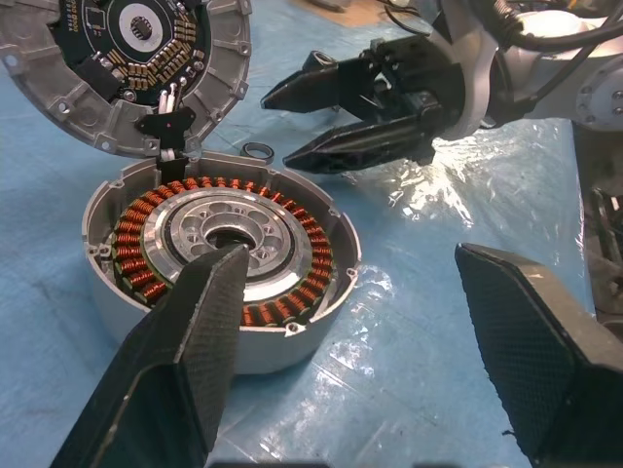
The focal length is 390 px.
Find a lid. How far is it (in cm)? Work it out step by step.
Position in the image: (93, 62)
Opposite edges: (13, 78), (245, 78)
Size in pixels = 245 - 13 = 232 px
Actual size ≈ 8.1 cm
Depth = focal length * actual size / size in pixels = 390 * 8.1 / 232 = 13.6 cm
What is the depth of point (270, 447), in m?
0.119
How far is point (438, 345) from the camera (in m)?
0.169
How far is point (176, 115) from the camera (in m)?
0.149
